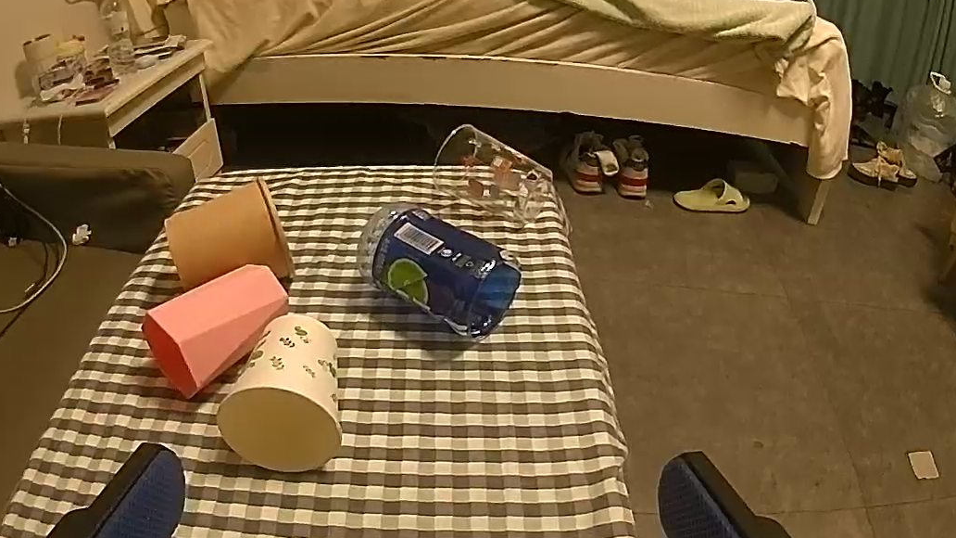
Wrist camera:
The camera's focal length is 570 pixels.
1. When the brown paper cup at 236,230 is pulled away from the blue-labelled bottle at 416,255, which side of the brown paper cup at 236,230 goes first, left or right?
left
2. If this photo were flipped top-to-bottom, would the brown paper cup at 236,230 appear to the left or right of the blue-labelled bottle at 416,255?
left
3. If this photo were mirrored side-to-side, on which side of centre would the white paper cup at 277,415 be: right or left?
right
4. Suppose a haze effect is added that grows stronger toward the top of the picture; which of the brown paper cup at 236,230 or the white paper cup at 277,415 looks hazier?
the brown paper cup
